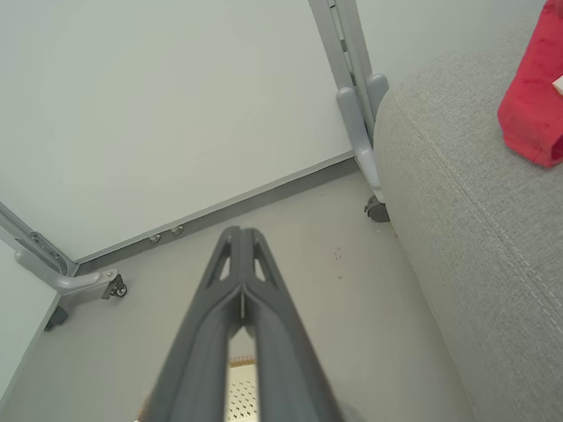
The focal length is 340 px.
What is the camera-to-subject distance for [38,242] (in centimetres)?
94.1

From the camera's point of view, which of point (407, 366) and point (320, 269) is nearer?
point (407, 366)

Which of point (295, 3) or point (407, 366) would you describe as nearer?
point (407, 366)

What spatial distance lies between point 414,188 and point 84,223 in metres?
0.907

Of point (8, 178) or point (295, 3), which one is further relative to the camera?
point (8, 178)

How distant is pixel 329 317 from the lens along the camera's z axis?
651 millimetres

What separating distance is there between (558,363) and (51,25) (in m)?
0.877

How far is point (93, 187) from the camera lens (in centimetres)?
85.9

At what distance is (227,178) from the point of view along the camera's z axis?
34.84 inches

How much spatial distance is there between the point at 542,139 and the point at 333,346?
0.459m

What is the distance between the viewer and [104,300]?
951 millimetres

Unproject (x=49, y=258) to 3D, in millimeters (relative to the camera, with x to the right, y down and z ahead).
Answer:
(-715, 150, 950)

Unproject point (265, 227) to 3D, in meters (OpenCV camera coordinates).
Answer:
(-0.043, 0.045, 0.903)

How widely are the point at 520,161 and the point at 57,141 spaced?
892 mm

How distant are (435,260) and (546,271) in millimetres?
121

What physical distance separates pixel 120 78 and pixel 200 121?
7.79 inches

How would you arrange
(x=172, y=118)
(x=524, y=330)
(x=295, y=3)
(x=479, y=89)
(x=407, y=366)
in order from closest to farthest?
1. (x=524, y=330)
2. (x=479, y=89)
3. (x=407, y=366)
4. (x=295, y=3)
5. (x=172, y=118)

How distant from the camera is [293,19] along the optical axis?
672 mm

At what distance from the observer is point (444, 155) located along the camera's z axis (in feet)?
1.173

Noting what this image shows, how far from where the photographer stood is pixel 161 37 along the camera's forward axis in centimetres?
65.7

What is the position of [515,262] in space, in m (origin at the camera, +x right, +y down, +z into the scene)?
(0.164, 0.037, 0.262)

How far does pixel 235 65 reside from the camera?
2.333ft

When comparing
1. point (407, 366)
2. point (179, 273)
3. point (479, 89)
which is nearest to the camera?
point (479, 89)
